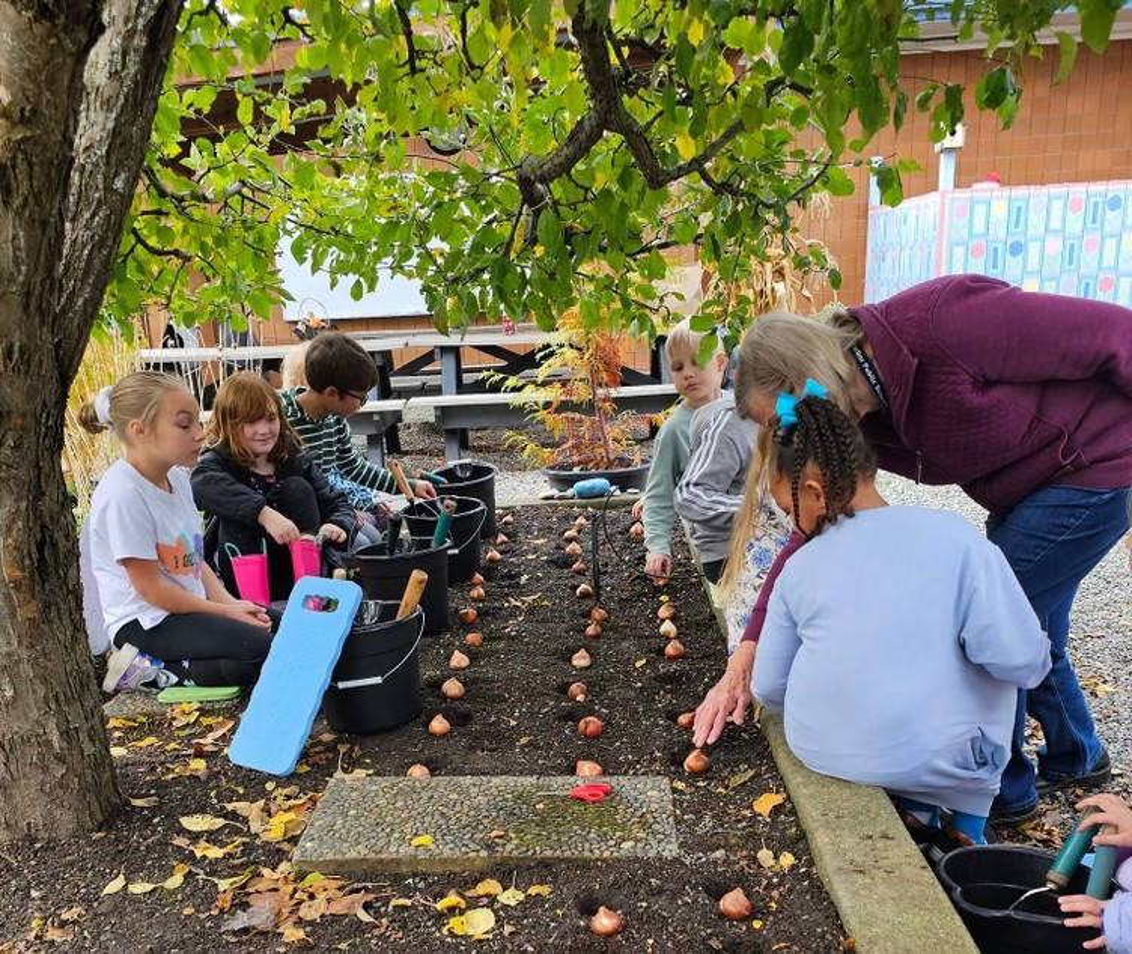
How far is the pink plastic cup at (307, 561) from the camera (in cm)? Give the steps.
Opposite edges: (305, 537), (305, 577)
Actual size ≈ 15.5 cm
Apparent size = 577 - 537 = 40 px
Focal length ≈ 900 px
Distance from the camera = focal length × actual size / apparent size = 900 × 15.5 / 40 = 348.8 cm
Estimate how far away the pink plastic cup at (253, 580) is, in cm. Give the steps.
Opposite edges: (254, 554), (254, 604)
Actual size ≈ 19.3 cm
Apparent size = 604 - 554 = 50 px
Distance from the camera = focal length × actual size / apparent size = 900 × 19.3 / 50 = 347.4 cm
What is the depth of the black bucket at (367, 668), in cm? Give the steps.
Opposite edges: (370, 600), (370, 735)
Actual size ≈ 38.1 cm
Apparent size = 735 - 600 = 135 px
Distance from the camera = focal length × actual size / apparent size = 900 × 38.1 / 135 = 254.0 cm
